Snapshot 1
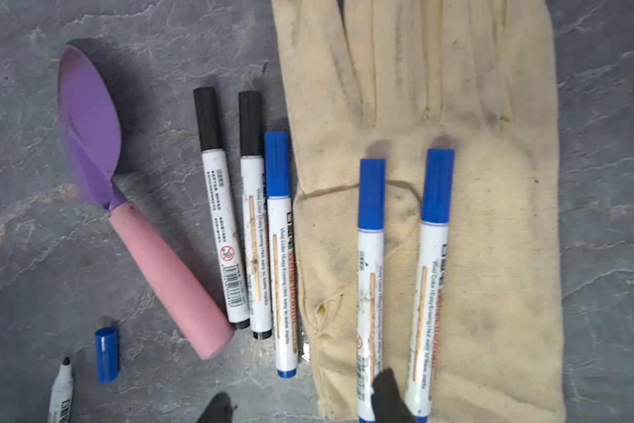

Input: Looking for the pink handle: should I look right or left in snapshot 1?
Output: Left
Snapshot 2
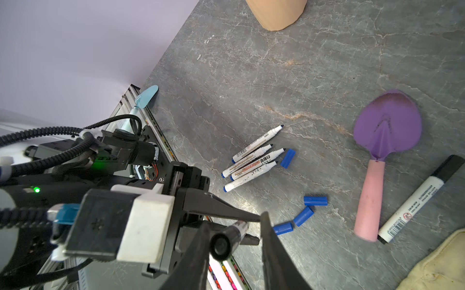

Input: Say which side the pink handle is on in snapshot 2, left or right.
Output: Right
